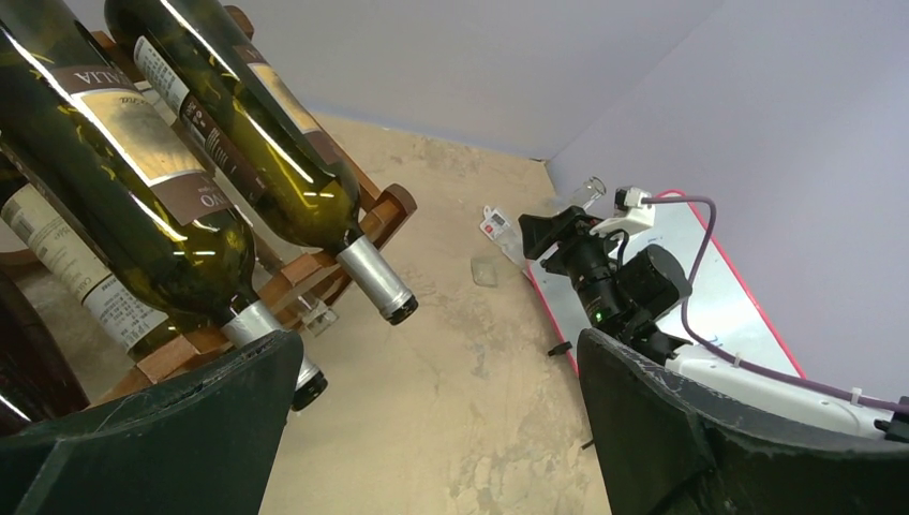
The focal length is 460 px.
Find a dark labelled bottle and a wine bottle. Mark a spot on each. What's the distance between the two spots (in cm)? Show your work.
Dark labelled bottle: pixel (42, 394), depth ~ 27.5 cm
Wine bottle: pixel (212, 77), depth ~ 29.8 cm
Gap across the image ~ 22.0 cm
Depth gap = 29.8 - 27.5 = 2.3 cm
Total distance = sqrt(gap across the image**2 + depth gap**2) = sqrt(22.0**2 + 2.3**2) = 22.1 cm
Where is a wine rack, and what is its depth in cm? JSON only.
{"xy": [311, 274], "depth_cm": 31.3}
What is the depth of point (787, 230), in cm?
71.9
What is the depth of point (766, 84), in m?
0.746
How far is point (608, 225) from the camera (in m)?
0.568
